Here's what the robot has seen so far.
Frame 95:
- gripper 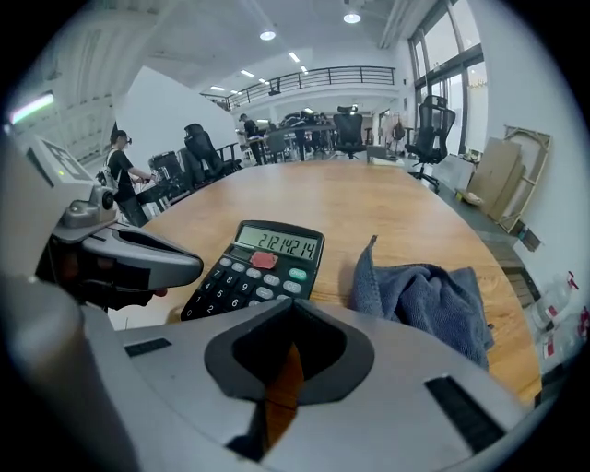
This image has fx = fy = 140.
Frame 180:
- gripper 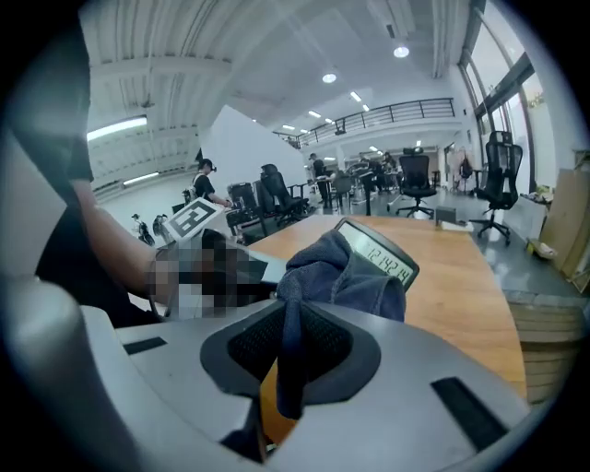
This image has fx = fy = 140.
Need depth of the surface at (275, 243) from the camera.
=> about 28.2 inches
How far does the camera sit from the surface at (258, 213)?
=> about 73.0 inches
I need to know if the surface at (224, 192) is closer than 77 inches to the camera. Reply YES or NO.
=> NO
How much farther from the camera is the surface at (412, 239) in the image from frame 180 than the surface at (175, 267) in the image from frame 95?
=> 14.4 inches
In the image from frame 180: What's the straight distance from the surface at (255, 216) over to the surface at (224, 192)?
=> about 73.9 inches
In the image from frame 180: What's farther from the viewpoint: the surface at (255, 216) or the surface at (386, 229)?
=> the surface at (255, 216)
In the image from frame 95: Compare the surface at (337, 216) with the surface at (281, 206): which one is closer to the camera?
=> the surface at (337, 216)
